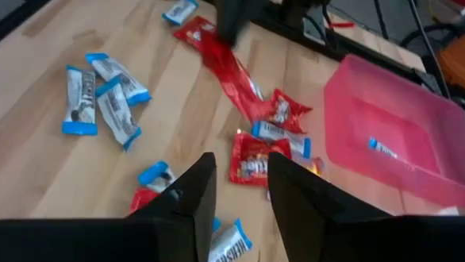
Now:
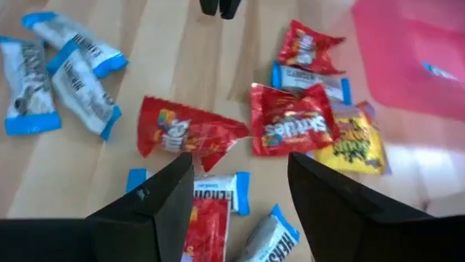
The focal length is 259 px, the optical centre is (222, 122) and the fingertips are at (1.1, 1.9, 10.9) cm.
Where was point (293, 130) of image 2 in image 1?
[260, 168]
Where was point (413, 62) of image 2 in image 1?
[353, 135]
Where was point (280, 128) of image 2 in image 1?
[251, 165]
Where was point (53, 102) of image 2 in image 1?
[95, 116]
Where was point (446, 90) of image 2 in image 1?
[381, 160]
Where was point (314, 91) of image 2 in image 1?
[281, 143]
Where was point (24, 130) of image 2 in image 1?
[74, 132]
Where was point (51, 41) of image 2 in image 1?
[103, 75]
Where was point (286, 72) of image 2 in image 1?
[263, 126]
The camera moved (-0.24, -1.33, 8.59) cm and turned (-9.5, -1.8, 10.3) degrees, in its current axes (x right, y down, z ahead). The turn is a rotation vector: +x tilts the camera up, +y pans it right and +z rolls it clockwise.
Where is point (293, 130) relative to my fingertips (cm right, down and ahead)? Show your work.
Match in image 1: (260, 168)
Lens distortion: small
Without the rotation = (260, 168) rotated by (9.5, 1.8, -10.3) degrees = (272, 117)
Shift in x = 272 - 293 = -21 px
Pixels from centre = 272 - 222 = 50 px
Depth = (focal length * move right - pixels from centre * move ahead) / shift = (259 * (-0.24) - 50 * 8.59) / (-21) = (-62.16 - 429.5) / (-21) = -491.66 / (-21) = 23.4 cm
Right of the camera = (x - centre x) * depth / focal length = (293 - 222) * 23.4 / 259 = 6.4 cm
Down from the camera = (y - centre y) * depth / focal length = (130 - 122) * 23.4 / 259 = 0.7 cm
Offset = (right, down, depth) - fingertips = (6.4, 0.7, 23.4) - (1.1, 1.9, 10.9) = (5.3, -1.2, 12.5) cm
Between the fingers? no
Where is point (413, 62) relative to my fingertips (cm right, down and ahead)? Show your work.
Match in image 1: (353, 135)
Lens distortion: small
Without the rotation = (353, 135) rotated by (9.5, 1.8, -10.3) degrees = (361, 67)
Shift in x = 361 - 413 = -52 px
Pixels from centre = 361 - 222 = 139 px
Depth = (focal length * move right - pixels from centre * move ahead) / shift = (259 * (-0.24) - 139 * 8.59) / (-52) = (-62.16 - 1194.01) / (-52) = -1256.17 / (-52) = 24.2 cm
Right of the camera ~ 18.1 cm
Down from the camera ~ -5.7 cm
Offset = (right, down, depth) - fingertips = (18.1, -5.7, 24.2) - (1.1, 1.9, 10.9) = (17.0, -7.6, 13.3) cm
Between the fingers? no
